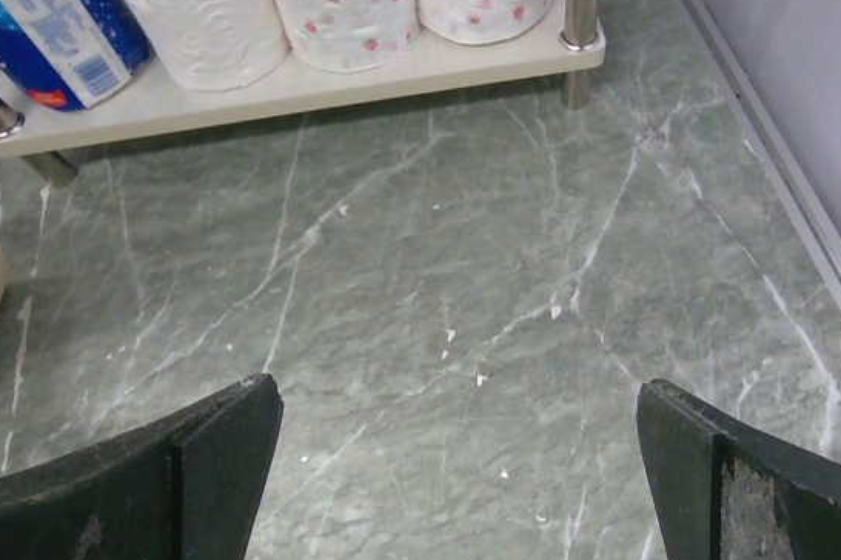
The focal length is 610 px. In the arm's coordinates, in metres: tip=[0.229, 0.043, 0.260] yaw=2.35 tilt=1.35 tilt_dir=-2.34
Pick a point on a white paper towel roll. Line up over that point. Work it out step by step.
White paper towel roll: pixel (201, 5)
Spot straight below the gripper: (517, 527)
Error right in the picture ≈ -0.204 m
Error up in the picture ≈ 0.323 m
Picture right, in the arm's axes = (cos(yaw), sin(yaw)) = (cos(2.35), sin(2.35)) = (-0.703, 0.711)
Picture up, in the arm's axes = (-sin(yaw), cos(yaw)) = (-0.711, -0.703)
Move = error right * picture right + error up * picture up = -0.204 * (-0.703, 0.711) + 0.323 * (-0.711, -0.703) = (-0.086, -0.372) m
Target = tip + move = (0.229, 0.043) + (-0.086, -0.372) = (0.143, -0.329) m
Length of the move = sqrt((-0.086)^2 + (-0.372)^2) = 0.382 m
Lined up to begin with (within 0.02 m)? 0.382 >= 0.02, so no
